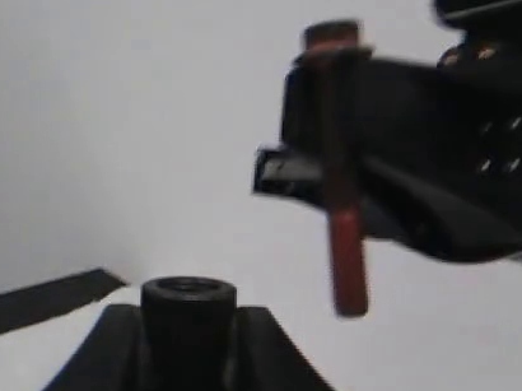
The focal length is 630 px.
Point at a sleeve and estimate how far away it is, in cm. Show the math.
Location: (187, 381)
Edge pixels: (143, 382), (230, 383)
Apparent span = √((230 − 143)² + (383 − 382)²) = 87 px
Real span ≈ 1.4 cm
Distance from the camera = focal length × real span / apparent span = 630 × 1.4 / 87 = 10.1 cm
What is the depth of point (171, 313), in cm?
10.0
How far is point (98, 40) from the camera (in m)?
0.509
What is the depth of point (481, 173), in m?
0.169
